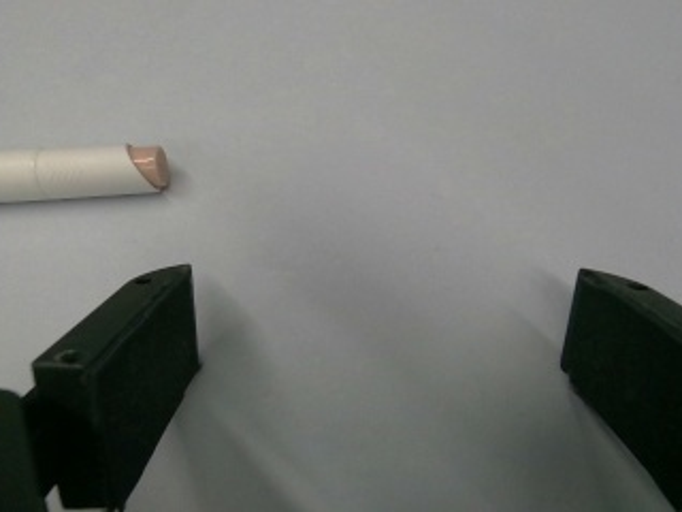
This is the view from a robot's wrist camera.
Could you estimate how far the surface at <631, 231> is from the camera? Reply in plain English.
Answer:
Close to 11.9 cm.
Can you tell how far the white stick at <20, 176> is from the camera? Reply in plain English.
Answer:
Its depth is about 10.9 cm.
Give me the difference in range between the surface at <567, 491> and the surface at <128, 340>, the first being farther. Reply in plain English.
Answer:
2.8 cm behind.
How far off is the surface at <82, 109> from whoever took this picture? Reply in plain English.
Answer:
Looks like 13.4 cm.
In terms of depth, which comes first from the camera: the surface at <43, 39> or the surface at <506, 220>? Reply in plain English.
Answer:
It's the surface at <506, 220>.
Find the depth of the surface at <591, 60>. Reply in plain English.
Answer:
Close to 14.8 cm.
